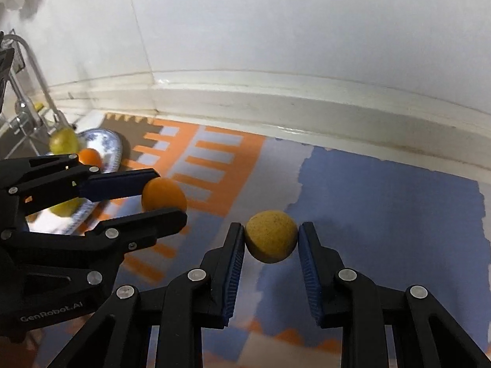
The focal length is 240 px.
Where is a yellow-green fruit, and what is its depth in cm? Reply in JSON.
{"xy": [270, 231], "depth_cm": 11.1}
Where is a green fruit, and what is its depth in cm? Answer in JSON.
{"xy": [65, 208], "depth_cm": 18.2}
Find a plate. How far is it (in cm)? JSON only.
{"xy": [105, 141], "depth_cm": 28.1}
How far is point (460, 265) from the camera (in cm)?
13.8
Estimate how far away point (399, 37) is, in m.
0.177
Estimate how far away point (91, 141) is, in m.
0.289
